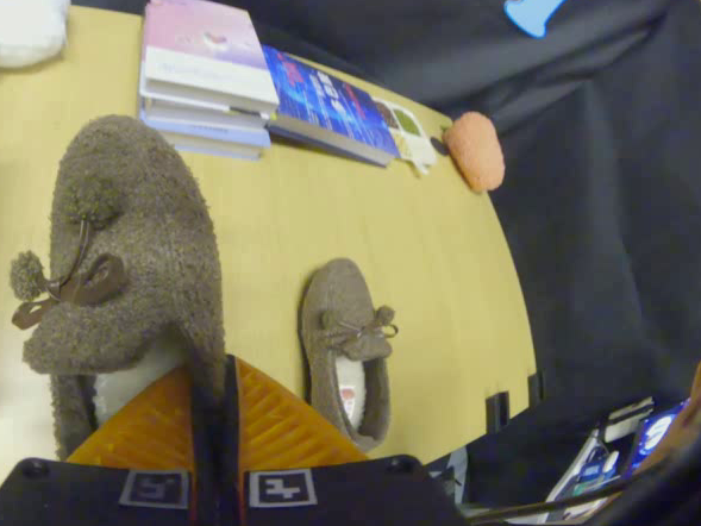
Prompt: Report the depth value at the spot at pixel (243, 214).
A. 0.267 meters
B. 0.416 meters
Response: B

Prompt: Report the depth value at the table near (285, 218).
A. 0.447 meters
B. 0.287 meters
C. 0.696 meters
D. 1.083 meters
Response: A

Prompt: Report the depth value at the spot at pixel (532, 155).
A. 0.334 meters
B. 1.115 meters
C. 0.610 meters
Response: B

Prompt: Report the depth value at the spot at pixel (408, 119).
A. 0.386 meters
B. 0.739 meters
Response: B

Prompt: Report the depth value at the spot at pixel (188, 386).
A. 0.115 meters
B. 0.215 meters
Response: A

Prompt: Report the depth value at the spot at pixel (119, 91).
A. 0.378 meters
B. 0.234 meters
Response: A

